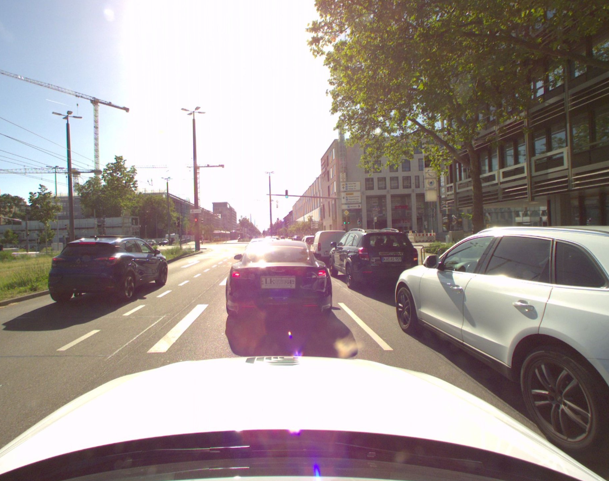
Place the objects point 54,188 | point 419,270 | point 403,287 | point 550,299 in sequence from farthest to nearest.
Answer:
point 54,188 > point 403,287 > point 419,270 > point 550,299

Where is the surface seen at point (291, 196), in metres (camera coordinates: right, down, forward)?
(-1.53, -4.49, 33.21)

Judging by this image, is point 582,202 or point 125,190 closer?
point 125,190

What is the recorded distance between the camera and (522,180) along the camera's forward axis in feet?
70.3

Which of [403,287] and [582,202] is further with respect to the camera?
[582,202]

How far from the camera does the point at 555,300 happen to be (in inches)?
104

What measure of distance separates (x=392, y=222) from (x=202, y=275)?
6103 cm

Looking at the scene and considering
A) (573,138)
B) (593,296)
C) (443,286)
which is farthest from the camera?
(573,138)

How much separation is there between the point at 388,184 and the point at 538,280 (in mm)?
68782

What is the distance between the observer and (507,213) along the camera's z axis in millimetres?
73754

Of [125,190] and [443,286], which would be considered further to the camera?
[125,190]

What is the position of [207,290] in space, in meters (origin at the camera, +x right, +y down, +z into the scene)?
(-2.80, 1.41, 8.89)

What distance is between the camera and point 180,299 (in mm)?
7625

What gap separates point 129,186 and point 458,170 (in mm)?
27871

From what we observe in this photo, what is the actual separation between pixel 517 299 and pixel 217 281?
9343mm

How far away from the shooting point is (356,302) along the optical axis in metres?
7.48

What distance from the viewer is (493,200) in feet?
78.8

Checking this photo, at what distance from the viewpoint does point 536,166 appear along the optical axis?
20.4 m

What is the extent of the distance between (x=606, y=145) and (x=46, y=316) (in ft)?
78.2

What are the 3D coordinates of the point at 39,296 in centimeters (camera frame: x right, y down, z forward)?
(-581, 122, 642)

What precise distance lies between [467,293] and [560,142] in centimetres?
2235

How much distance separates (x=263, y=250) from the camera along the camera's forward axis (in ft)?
19.4

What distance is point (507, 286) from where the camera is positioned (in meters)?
3.16
